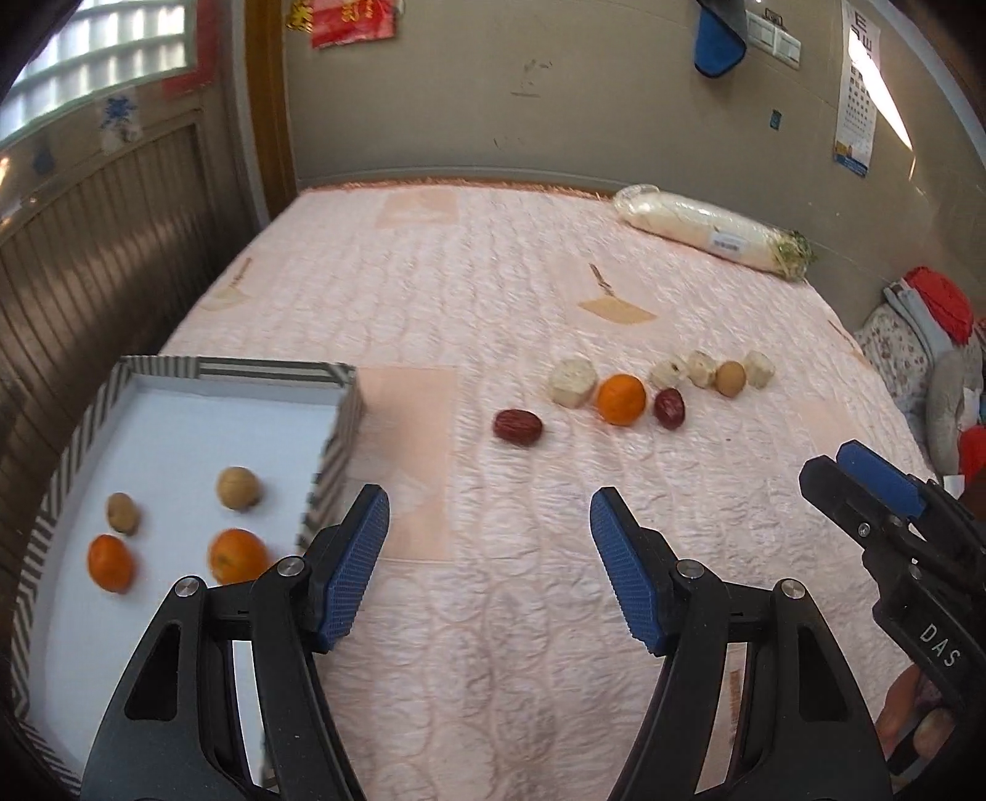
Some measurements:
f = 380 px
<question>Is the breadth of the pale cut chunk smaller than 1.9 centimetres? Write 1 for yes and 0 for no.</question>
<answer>0</answer>
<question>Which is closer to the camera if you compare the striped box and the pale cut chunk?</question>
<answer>The striped box.</answer>
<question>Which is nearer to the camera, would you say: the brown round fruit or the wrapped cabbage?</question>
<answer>The brown round fruit.</answer>
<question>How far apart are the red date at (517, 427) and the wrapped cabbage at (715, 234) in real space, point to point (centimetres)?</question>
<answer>~41.3 centimetres.</answer>
